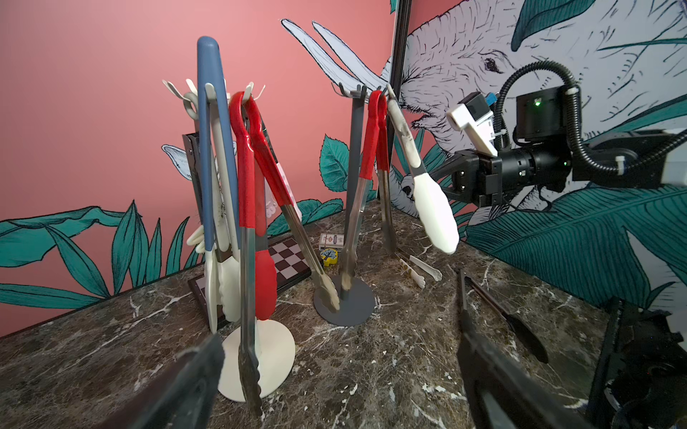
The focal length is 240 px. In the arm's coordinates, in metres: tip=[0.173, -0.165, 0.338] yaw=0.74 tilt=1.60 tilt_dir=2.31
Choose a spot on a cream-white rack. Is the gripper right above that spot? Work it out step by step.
Cream-white rack: pixel (278, 353)
Spot straight below the gripper: below the picture
Gap right in the picture ~ -0.099 m
Gap up in the picture ~ 0.224 m
Picture right, in the arm's axes = (cos(yaw), sin(yaw)) = (cos(0.74), sin(0.74)) = (0.738, 0.674)
Picture up, in the arm's axes = (-sin(yaw), cos(yaw)) = (-0.674, 0.738)
Move = gap right * picture right + gap up * picture up = -0.099 * (0.738, 0.674) + 0.224 * (-0.674, 0.738) = (-0.224, 0.099) m
Target = tip + move = (0.173, -0.165) + (-0.224, 0.099) = (-0.051, -0.066) m
Length of the move = sqrt((-0.224)**2 + 0.099**2) = 0.245 m
Lined up (within 0.02 m)? 0.245 >= 0.02, so no
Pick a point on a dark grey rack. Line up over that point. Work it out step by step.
Dark grey rack: pixel (355, 156)
Spot straight below the gripper: below the picture
Gap right in the picture ~ 0.030 m
Gap up in the picture ~ 0.330 m
Picture right, in the arm's axes = (cos(yaw), sin(yaw)) = (cos(0.74), sin(0.74)) = (0.738, 0.674)
Picture up, in the arm's axes = (-sin(yaw), cos(yaw)) = (-0.674, 0.738)
Move = gap right * picture right + gap up * picture up = 0.030 * (0.738, 0.674) + 0.330 * (-0.674, 0.738) = (-0.200, 0.264) m
Target = tip + move = (0.173, -0.165) + (-0.200, 0.264) = (-0.027, 0.099) m
Length of the move = sqrt((-0.200)**2 + 0.264**2) = 0.331 m
Lined up to begin with (within 0.02 m)? 0.331 >= 0.02, so no
